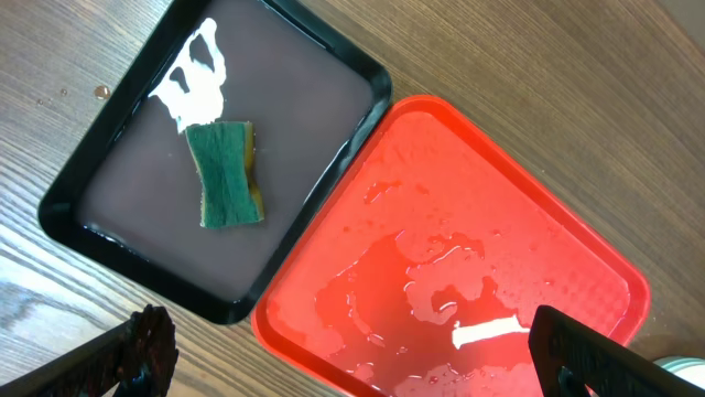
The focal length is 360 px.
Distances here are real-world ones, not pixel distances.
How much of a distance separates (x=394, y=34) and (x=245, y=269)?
271mm

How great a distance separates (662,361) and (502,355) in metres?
0.22

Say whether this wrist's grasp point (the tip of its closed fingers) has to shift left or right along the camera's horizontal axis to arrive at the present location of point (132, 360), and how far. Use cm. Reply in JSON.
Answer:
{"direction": "left", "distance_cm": 4.8}

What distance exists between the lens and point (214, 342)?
34.8 centimetres

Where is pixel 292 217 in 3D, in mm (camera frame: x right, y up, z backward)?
(-59, -18, -347)

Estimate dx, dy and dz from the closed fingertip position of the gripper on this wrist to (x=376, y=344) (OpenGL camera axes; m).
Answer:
(0.025, -0.121, -0.285)

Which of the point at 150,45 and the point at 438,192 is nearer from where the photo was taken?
the point at 150,45

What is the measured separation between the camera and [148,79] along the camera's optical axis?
30.4 cm

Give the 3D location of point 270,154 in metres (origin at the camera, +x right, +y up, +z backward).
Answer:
(-0.078, 0.041, -0.337)

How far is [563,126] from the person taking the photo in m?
0.40

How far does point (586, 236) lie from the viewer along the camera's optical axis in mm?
404

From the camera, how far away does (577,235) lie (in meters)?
0.41

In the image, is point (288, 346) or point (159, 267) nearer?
point (159, 267)

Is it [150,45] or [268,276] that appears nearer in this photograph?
[150,45]

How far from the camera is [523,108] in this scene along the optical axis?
38.5 cm

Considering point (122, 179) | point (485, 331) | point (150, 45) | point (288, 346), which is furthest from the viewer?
point (485, 331)

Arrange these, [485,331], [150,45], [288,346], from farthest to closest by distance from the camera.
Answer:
1. [485,331]
2. [288,346]
3. [150,45]

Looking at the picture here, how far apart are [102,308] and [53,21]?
0.820 ft

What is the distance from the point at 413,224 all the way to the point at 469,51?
0.19 m

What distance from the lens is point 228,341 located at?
1.151 ft

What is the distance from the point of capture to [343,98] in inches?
13.52

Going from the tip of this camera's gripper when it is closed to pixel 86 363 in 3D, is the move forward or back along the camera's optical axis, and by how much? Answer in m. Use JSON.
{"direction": "back", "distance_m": 0.030}

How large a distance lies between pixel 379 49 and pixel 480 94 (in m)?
0.12

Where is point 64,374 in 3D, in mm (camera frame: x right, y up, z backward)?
(-50, -31, -62)

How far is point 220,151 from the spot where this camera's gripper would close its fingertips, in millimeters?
248

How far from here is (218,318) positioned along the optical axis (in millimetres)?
326
